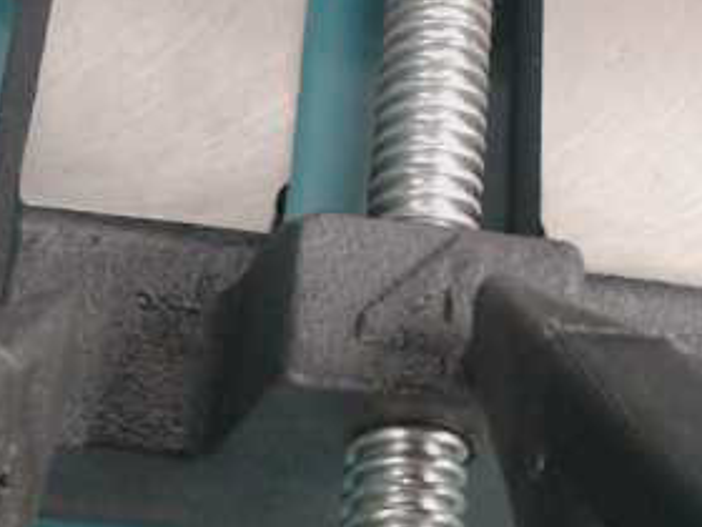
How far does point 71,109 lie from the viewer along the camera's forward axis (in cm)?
20.6

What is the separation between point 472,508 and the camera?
196 mm

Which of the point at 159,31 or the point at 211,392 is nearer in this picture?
the point at 211,392

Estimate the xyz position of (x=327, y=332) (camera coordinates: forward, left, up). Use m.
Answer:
(0.169, 0.003, -0.007)

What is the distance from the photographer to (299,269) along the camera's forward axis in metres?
0.17

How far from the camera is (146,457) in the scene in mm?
190

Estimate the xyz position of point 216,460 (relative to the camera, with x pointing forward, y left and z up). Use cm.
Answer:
(18.8, 1.6, -2.3)

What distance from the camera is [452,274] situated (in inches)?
6.83

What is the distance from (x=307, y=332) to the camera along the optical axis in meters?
0.17

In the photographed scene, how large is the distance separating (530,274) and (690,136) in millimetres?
54

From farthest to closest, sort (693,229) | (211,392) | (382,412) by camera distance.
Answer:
(693,229) > (211,392) > (382,412)

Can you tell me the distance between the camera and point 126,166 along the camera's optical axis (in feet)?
0.67

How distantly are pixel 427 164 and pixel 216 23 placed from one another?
0.137 ft

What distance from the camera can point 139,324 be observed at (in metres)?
0.20

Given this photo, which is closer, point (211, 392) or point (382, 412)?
point (382, 412)

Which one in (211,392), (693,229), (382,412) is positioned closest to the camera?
(382,412)

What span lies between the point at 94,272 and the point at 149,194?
0.041 ft

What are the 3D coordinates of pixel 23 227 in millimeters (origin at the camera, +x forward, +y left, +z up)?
(198, 41, 5)

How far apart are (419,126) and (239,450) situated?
0.04 meters

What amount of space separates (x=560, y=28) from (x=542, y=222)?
0.03 meters

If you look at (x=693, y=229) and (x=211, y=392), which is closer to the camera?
(x=211, y=392)

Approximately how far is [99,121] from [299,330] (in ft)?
0.17

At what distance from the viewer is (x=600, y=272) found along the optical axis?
0.678 feet
